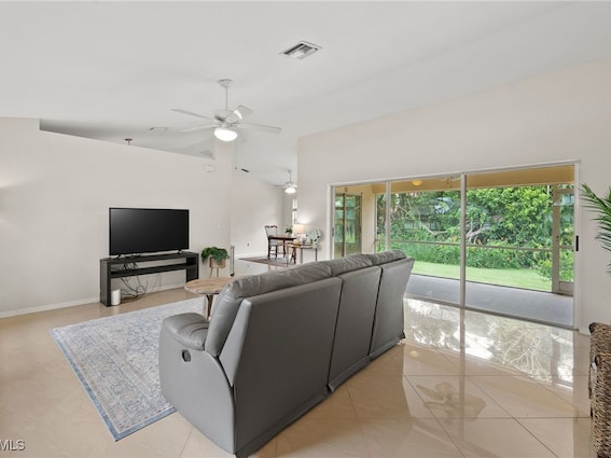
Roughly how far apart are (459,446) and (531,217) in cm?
375

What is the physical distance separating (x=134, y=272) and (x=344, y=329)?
3.90 metres

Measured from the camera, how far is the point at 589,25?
3.06 metres

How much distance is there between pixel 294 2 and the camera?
247cm

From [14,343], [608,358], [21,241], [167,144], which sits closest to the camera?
[608,358]

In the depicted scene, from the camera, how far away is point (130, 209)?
5.01 meters

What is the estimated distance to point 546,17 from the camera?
293cm

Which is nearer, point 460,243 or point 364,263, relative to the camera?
point 364,263

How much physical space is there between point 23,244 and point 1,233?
0.26 metres

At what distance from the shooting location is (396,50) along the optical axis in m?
3.31

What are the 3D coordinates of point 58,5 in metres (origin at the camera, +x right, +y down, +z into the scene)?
(-1.83, -1.65, 2.25)

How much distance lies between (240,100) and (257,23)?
5.99ft

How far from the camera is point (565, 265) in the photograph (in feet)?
14.2

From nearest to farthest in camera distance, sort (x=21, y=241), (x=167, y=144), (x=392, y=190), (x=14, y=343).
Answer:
(x=14, y=343) < (x=21, y=241) < (x=392, y=190) < (x=167, y=144)

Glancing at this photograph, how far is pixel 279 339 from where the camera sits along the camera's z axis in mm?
1779

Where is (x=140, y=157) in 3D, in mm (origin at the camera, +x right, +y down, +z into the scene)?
(-2859, -1231, 5292)

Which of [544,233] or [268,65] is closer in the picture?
[268,65]

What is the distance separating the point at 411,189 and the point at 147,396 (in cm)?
481

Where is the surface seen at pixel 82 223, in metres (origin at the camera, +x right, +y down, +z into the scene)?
(-3.43, -0.08, 4.67)

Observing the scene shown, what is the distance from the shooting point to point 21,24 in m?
2.39

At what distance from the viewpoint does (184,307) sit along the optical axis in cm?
454

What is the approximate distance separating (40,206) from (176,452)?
13.9ft

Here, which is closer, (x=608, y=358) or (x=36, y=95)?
(x=608, y=358)
